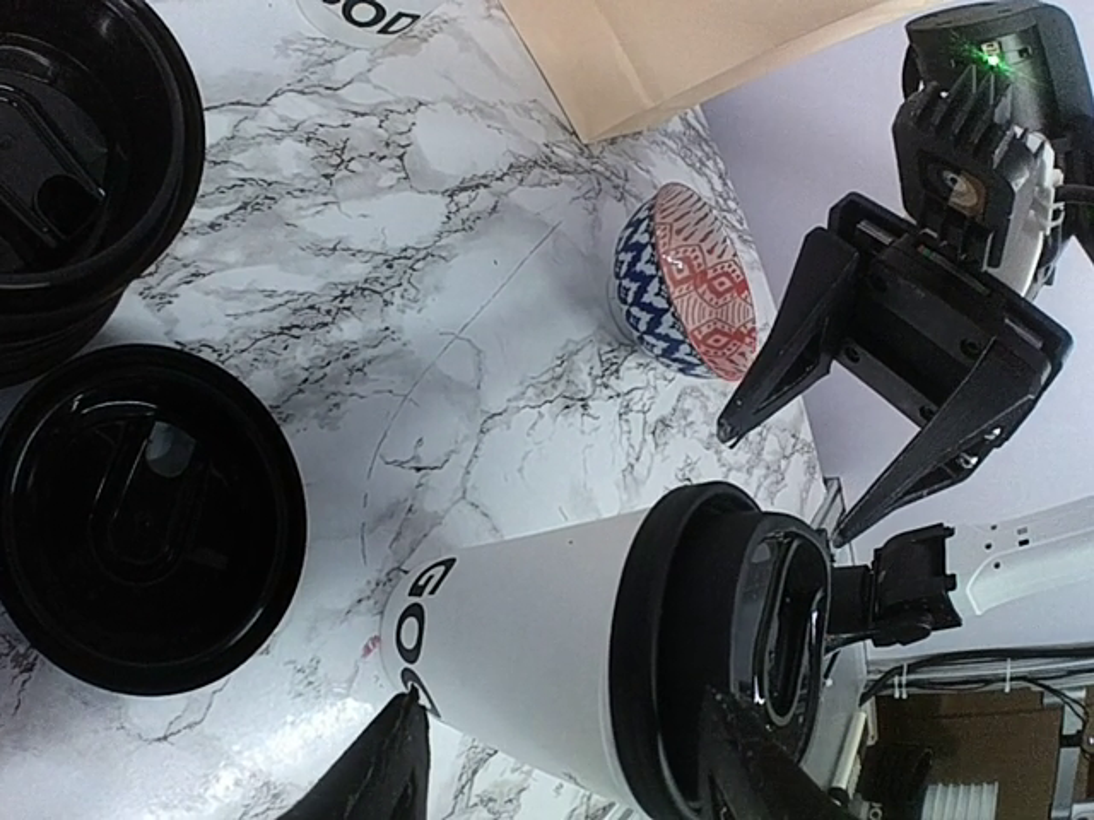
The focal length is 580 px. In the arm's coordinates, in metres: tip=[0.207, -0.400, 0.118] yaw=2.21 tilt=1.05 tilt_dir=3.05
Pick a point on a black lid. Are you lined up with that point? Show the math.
Black lid: at (154, 521)
Spot straight below the gripper: (305, 652)
Error right in the picture ≈ -0.052 m
Error up in the picture ≈ 0.036 m
Picture right, in the arm's axes = (cos(yaw), sin(yaw)) = (cos(2.21), sin(2.21)) = (-0.597, 0.803)
Picture up, in the arm's axes = (-sin(yaw), cos(yaw)) = (-0.803, -0.597)
Move = error right × picture right + error up × picture up = -0.052 × (-0.597, 0.803) + 0.036 × (-0.803, -0.597) = (0.002, -0.063) m
Goal = tip + move = (0.207, -0.400) + (0.002, -0.063) = (0.209, -0.463) m
Distance to move = √(0.002² + (-0.063)²) = 0.063 m
Lined up (within 0.02 m)? 0.063 ≥ 0.02, so no
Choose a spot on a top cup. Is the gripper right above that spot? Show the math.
Top cup: at (366, 24)
Spot straight below the gripper: (305, 652)
Error right in the picture ≈ -0.020 m (as if seen from straight overhead; perspective puts the point's pixel right of the landing spot)
Error up in the picture ≈ 0.251 m
Picture right, in the arm's axes = (cos(yaw), sin(yaw)) = (cos(2.21), sin(2.21)) = (-0.597, 0.803)
Picture up, in the arm's axes = (-sin(yaw), cos(yaw)) = (-0.803, -0.597)
Move = error right × picture right + error up × picture up = -0.020 × (-0.597, 0.803) + 0.251 × (-0.803, -0.597) = (-0.190, -0.166) m
Goal = tip + move = (0.207, -0.400) + (-0.190, -0.166) = (0.017, -0.566) m
Distance to move = √((-0.190)² + (-0.166)²) = 0.252 m
Lined up (within 0.02 m)? 0.252 ≥ 0.02, so no
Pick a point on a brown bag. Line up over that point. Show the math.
Brown bag: at (628, 64)
Spot straight below the gripper: (305, 652)
Error right in the picture ≈ 0.127 m
Error up in the picture ≈ 0.315 m
Picture right, in the arm's axes = (cos(yaw), sin(yaw)) = (cos(2.21), sin(2.21)) = (-0.597, 0.803)
Picture up, in the arm's axes = (-sin(yaw), cos(yaw)) = (-0.803, -0.597)
Move = error right × picture right + error up × picture up = 0.127 × (-0.597, 0.803) + 0.315 × (-0.803, -0.597) = (-0.329, -0.086) m
Goal = tip + move = (0.207, -0.400) + (-0.329, -0.086) = (-0.122, -0.486) m
Distance to move = √((-0.329)² + (-0.086)²) = 0.340 m
Lined up before moving (within 0.02 m)? 0.340 ≥ 0.02, so no
